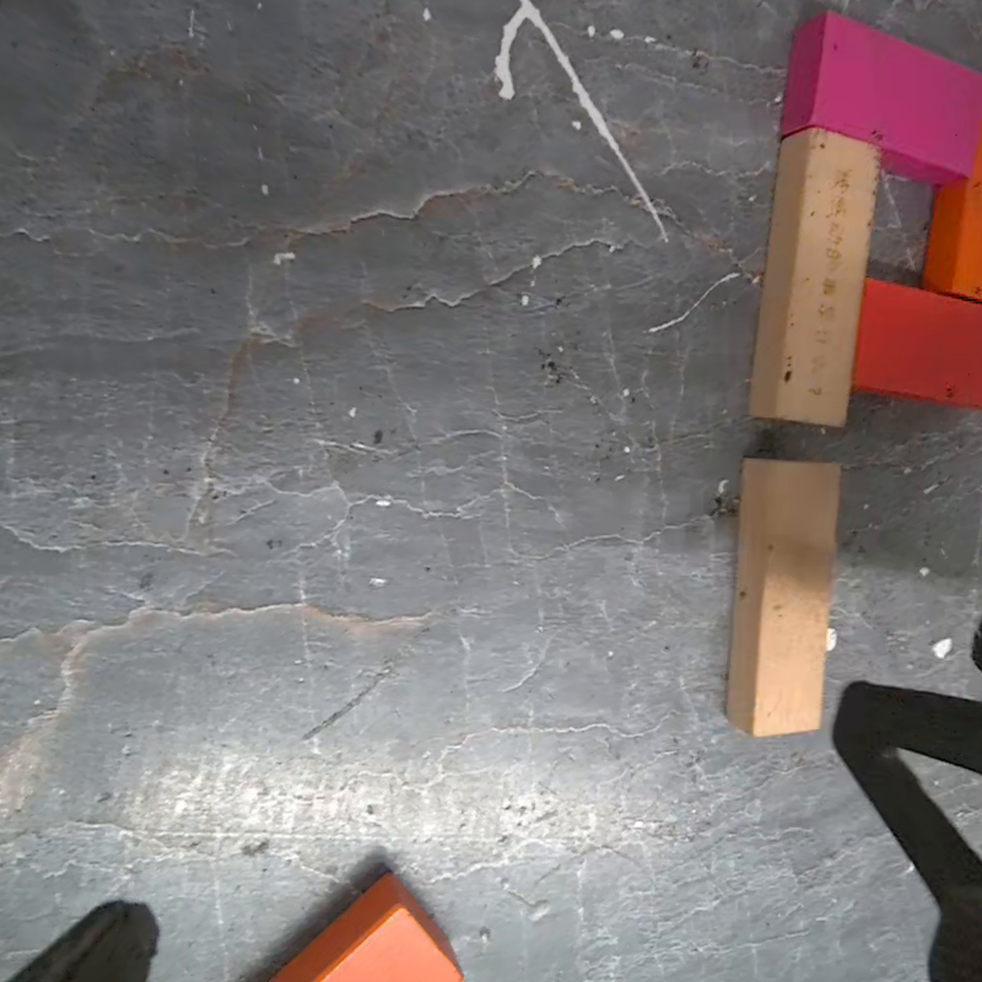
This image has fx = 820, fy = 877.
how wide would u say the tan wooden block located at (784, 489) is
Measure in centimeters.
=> 3 centimetres
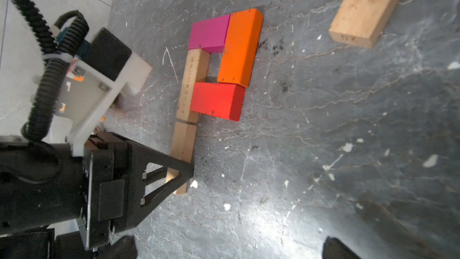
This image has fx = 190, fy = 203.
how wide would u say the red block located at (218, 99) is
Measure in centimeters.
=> 3 centimetres
